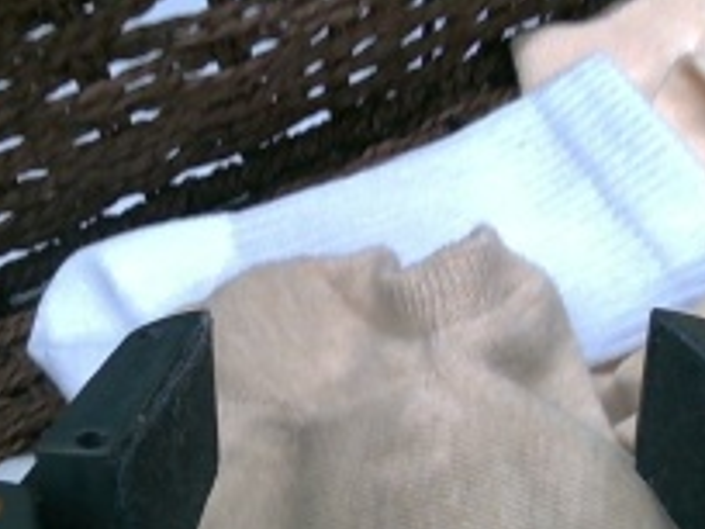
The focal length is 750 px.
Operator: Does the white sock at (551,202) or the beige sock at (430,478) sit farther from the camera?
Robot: The white sock
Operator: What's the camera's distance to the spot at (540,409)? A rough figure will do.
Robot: Approximately 105 millimeters
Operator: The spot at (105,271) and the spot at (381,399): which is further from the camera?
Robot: The spot at (105,271)
